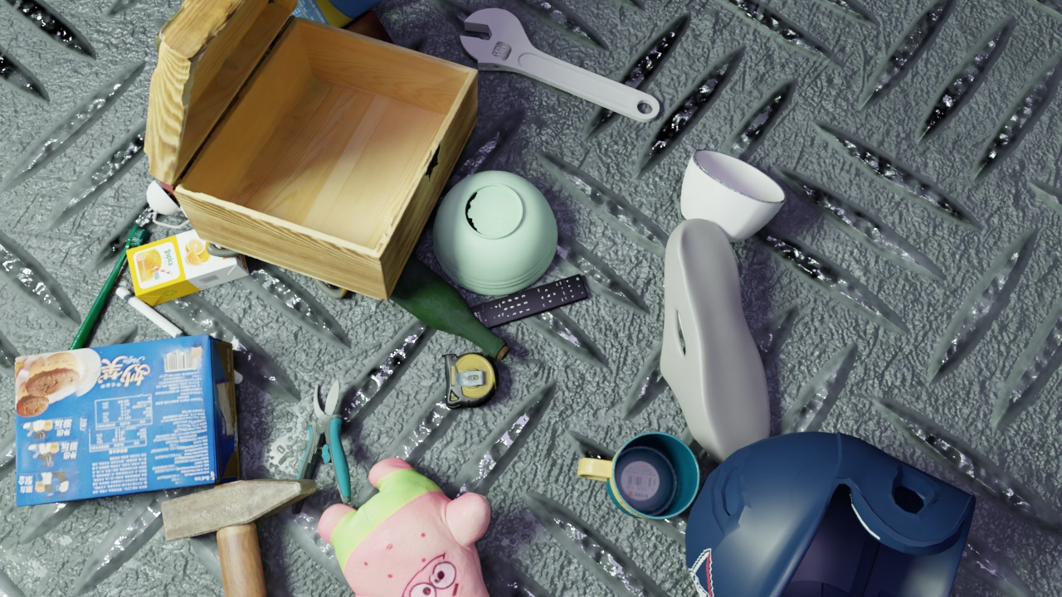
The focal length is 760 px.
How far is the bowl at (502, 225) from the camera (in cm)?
87.2
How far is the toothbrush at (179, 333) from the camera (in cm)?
86.7
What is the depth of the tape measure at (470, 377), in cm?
84.0
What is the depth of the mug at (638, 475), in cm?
77.4
